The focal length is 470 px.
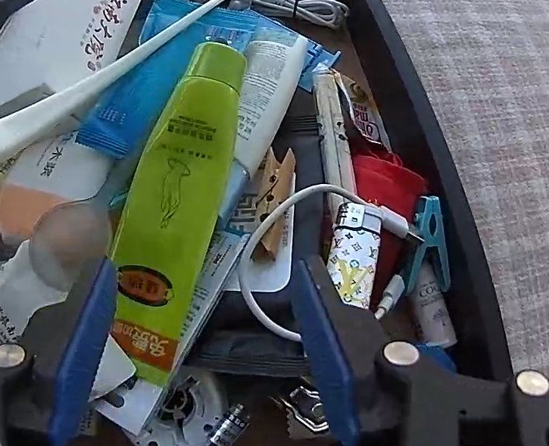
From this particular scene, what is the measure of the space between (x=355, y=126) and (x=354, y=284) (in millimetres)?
95

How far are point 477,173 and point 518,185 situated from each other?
3.4 cm

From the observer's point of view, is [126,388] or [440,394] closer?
[440,394]

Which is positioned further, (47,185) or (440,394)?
(47,185)

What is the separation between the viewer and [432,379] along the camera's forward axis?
7.6 cm

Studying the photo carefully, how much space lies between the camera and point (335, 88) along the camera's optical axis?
261 millimetres

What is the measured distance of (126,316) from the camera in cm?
19.2

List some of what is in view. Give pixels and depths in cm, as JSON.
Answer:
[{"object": "white box", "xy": [51, 41], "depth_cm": 21.8}, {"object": "white shoehorn", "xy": [79, 95], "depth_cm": 20.0}, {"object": "patterned lighter", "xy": [354, 254], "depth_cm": 21.0}, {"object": "green tube", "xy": [186, 185], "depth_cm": 19.8}, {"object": "black tray", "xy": [398, 64], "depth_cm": 26.9}]

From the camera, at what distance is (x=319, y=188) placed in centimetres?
22.0

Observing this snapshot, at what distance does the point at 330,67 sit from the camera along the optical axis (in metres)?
0.277

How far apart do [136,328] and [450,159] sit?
0.605 feet

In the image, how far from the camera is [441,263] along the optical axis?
0.247 metres

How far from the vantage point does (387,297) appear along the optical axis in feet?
0.743

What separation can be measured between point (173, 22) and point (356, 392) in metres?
0.240

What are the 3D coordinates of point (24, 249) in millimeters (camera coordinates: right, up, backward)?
(-108, -15, -183)

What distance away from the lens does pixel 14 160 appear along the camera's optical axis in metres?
0.247

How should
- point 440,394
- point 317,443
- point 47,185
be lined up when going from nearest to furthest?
point 440,394, point 47,185, point 317,443

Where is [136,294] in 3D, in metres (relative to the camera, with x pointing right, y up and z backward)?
(-0.058, -0.031, -0.192)
